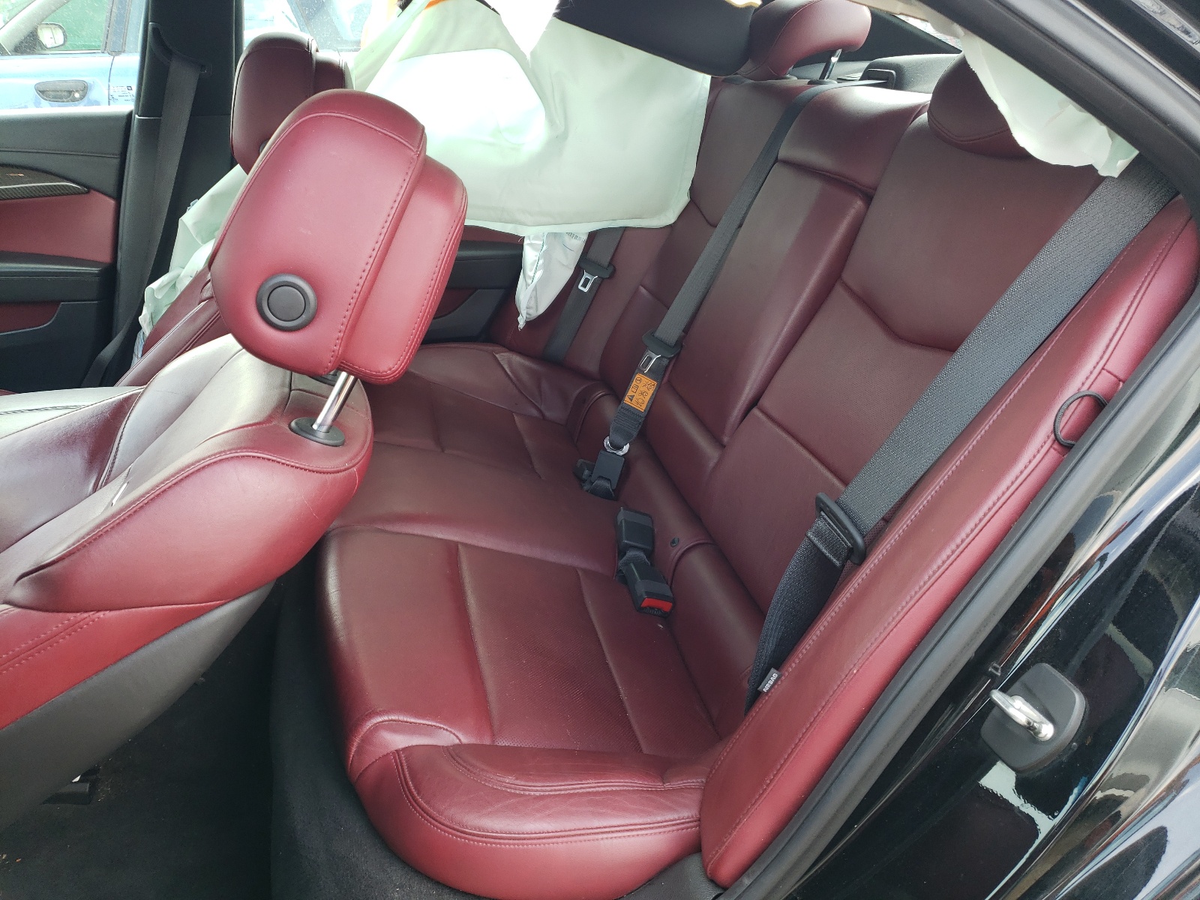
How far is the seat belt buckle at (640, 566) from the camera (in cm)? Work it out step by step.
Edge pixels: (623, 508), (653, 615)
Real size ~ 14.3 cm
Size in pixels = sqrt((653 - 623)**2 + (615 - 508)**2) = 111 px
Focal length ~ 900 px
Distance = focal length * real size / size in pixels = 900 * 14.3 / 111 = 115.9 cm
